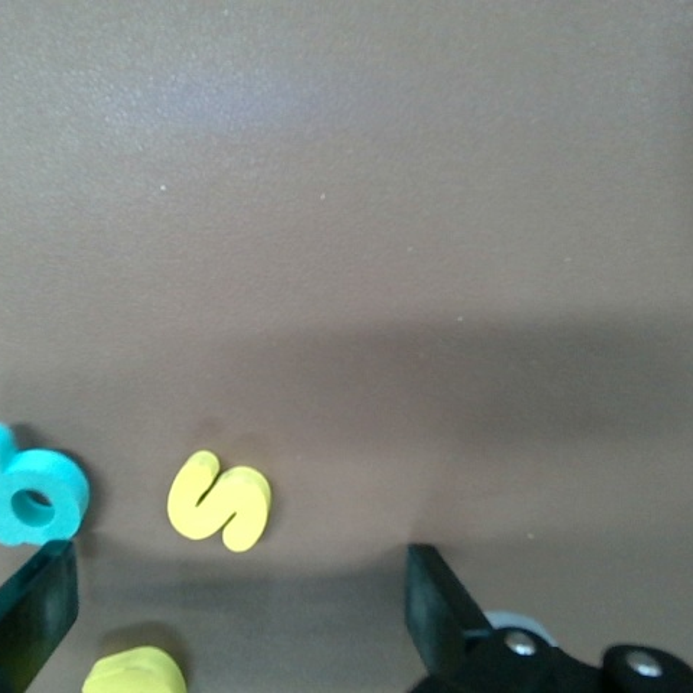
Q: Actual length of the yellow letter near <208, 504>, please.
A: About 2.5 centimetres.
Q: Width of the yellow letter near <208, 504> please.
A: 1.7 centimetres wide.
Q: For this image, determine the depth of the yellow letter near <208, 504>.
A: The yellow letter near <208, 504> sits about 13.7 centimetres away.
